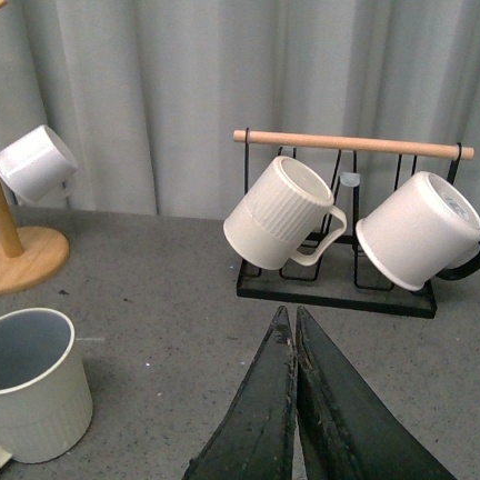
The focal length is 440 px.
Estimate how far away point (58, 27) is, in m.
0.554
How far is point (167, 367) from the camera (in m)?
0.430
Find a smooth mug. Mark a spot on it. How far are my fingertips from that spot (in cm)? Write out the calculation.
Where the fingertips would meet: pixel (278, 318), depth ≈ 10.0 cm
Smooth mug: pixel (422, 235), depth ≈ 40.9 cm
Forward = object depth − fingertip depth = 40.9 − 10.0 = 30.9 cm
Right of the fingertips ≈ 15.8 cm
Down from the fingertips ≈ -0.7 cm
Straight-line distance = √(forward² + right² + down²) = √(30.9² + 15.8² + (-0.7)²) = 34.7 cm
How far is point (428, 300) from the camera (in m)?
0.506
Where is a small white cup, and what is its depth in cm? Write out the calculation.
Location: (37, 163)
Edge pixels: (18, 138), (52, 189)
Size in the image = √((52 − 18)² + (189 − 138)²) = 61 px
Real size ≈ 6.7 cm
Depth = focal length × real size ÷ size in the image = 440 × 6.7 ÷ 61 = 48.3 cm
